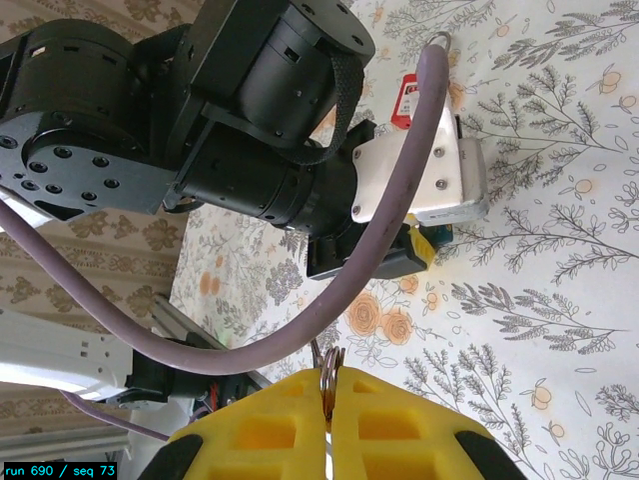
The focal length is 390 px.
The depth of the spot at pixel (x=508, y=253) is 27 cm.
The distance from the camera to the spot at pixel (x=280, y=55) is 16 cm.
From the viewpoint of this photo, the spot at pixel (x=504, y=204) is 28 cm away.
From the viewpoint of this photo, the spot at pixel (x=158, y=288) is 81 cm away.
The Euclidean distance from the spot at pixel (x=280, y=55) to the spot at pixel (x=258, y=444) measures 15 cm.
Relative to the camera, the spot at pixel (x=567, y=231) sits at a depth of 25 cm.
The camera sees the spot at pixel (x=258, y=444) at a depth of 7 cm.
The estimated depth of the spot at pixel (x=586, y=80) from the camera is 25 cm.
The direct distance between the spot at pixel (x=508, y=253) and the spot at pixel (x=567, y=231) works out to 4 cm.
